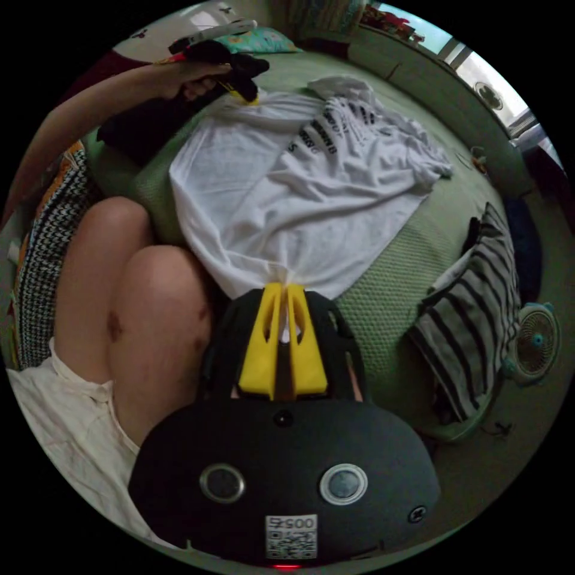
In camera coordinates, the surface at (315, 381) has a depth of 6.2 centimetres.
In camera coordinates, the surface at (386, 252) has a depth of 21.5 centimetres.
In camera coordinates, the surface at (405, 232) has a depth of 22.1 centimetres.
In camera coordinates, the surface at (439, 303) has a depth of 17.7 centimetres.
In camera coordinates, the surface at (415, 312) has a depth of 19.4 centimetres.
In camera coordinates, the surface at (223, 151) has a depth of 20.9 centimetres.
